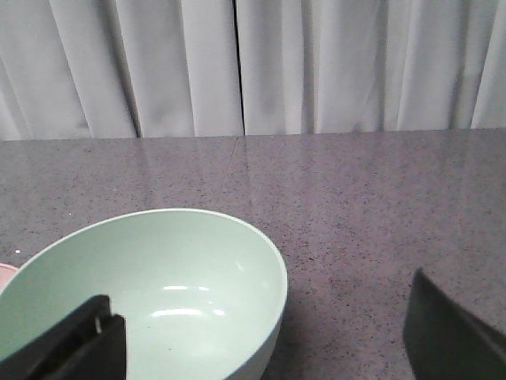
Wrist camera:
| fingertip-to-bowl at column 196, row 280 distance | 0.288m |
